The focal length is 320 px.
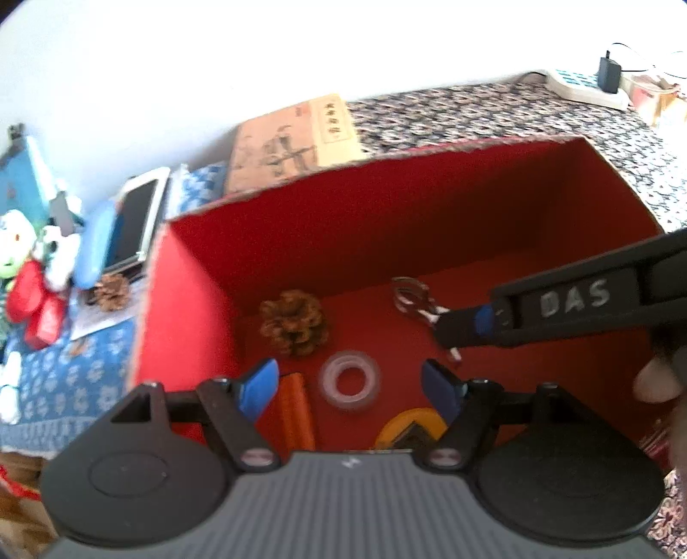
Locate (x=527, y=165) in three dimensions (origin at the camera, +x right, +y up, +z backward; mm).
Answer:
(113, 78, -174)

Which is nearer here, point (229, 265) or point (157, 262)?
point (157, 262)

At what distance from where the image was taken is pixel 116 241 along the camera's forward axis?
14.10 inches

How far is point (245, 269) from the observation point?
0.221 metres

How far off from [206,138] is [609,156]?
2.117 feet

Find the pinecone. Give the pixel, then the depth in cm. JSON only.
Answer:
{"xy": [294, 323], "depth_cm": 21.6}

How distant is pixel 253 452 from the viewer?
0.061 meters

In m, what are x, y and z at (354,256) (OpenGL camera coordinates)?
(0.001, 0.021, -0.229)

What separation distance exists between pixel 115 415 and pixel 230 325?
17.9 cm

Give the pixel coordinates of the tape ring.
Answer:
(351, 379)

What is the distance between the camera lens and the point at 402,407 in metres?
0.210

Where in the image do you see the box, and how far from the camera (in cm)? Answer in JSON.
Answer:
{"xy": [193, 300], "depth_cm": 19.3}

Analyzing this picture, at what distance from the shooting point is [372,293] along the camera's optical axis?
26.1 cm

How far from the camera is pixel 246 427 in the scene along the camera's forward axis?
2.76 inches

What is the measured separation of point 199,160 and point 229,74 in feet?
0.571

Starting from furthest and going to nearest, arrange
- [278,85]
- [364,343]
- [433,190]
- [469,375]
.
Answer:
1. [278,85]
2. [364,343]
3. [469,375]
4. [433,190]

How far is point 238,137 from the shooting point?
0.445 meters

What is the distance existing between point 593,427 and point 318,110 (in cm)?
49.8

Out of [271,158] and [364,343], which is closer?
[364,343]

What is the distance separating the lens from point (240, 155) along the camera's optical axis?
41.0cm
